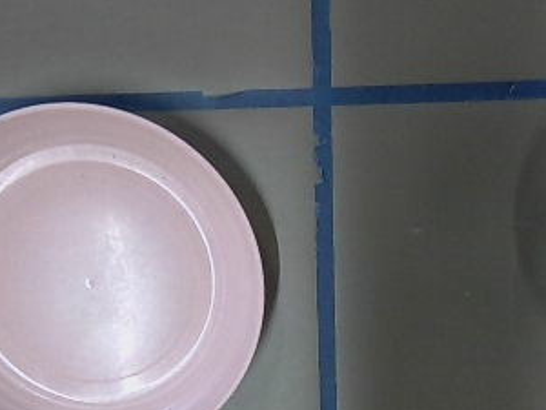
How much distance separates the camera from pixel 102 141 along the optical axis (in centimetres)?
46.9

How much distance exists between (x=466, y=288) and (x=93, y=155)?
22.2 centimetres

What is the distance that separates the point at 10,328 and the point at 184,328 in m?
0.101

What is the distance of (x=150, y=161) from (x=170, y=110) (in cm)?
3.0

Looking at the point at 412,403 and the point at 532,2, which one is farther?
the point at 412,403

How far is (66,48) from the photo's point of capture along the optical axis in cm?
47.1

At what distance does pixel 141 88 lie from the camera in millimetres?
471

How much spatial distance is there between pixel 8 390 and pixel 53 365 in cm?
3.0

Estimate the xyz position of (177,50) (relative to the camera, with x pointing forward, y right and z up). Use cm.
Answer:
(46.8, -5.1, 8.3)

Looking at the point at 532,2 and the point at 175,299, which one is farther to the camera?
the point at 175,299

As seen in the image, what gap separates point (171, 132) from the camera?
1.554 ft

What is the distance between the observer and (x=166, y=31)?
0.466 metres

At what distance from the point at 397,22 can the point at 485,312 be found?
167 millimetres

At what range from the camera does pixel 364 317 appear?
18.94 inches

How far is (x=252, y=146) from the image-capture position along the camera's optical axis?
472 mm

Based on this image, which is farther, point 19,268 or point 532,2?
point 19,268

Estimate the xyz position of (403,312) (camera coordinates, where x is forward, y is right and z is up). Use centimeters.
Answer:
(48.0, 7.5, -6.1)

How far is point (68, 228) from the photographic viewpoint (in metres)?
0.481

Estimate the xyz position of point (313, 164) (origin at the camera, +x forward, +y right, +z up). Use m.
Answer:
(0.471, 0.023, 0.022)

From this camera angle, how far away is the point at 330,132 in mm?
468

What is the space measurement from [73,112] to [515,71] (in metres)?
0.236
